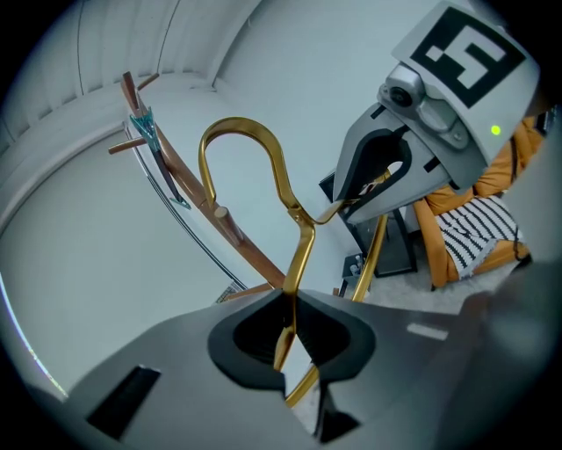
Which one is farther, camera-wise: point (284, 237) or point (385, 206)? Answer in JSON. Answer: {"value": "point (284, 237)"}
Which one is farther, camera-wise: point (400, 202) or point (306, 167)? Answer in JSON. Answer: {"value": "point (306, 167)"}
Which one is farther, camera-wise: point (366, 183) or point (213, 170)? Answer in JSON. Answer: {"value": "point (213, 170)"}
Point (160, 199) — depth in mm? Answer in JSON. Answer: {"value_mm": 711}
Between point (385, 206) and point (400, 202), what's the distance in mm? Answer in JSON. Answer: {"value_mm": 13}
